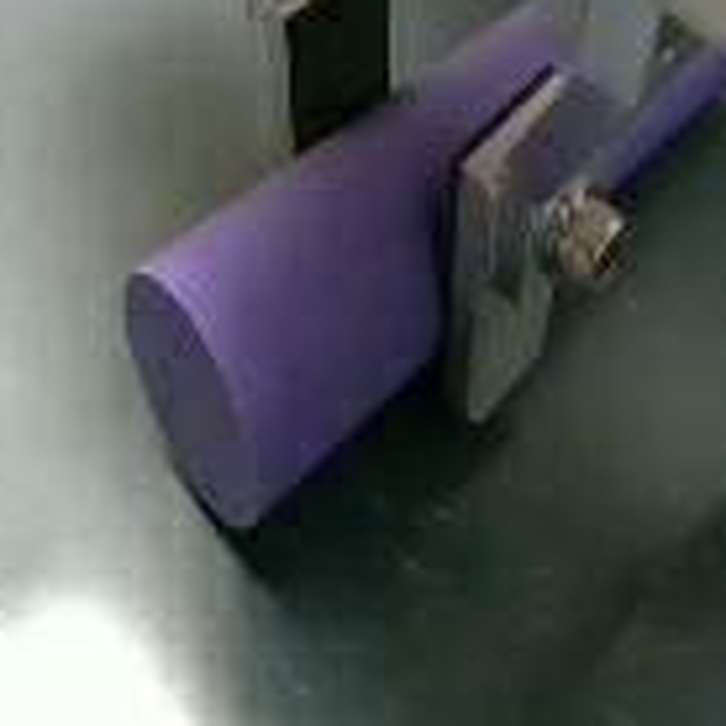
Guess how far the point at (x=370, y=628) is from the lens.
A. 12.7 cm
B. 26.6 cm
A. 12.7 cm
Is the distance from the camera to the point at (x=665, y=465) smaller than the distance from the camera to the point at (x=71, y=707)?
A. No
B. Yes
A. No
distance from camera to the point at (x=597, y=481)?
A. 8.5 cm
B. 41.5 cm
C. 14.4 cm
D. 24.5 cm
C. 14.4 cm
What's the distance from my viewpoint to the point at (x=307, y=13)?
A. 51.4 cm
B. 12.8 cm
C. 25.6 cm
B. 12.8 cm
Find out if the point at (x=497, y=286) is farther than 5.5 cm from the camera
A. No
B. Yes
B. Yes
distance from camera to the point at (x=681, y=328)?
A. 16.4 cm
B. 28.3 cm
A. 16.4 cm
